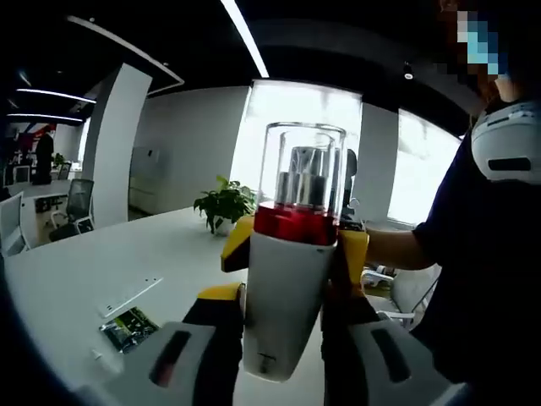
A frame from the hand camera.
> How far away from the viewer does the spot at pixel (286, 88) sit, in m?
2.346 m
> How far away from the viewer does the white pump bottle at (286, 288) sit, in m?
0.074 m
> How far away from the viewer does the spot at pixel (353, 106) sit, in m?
2.206 m
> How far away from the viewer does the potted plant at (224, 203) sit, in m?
1.007 m
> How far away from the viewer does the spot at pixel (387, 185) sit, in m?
2.231 m
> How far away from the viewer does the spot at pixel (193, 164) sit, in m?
2.642 m
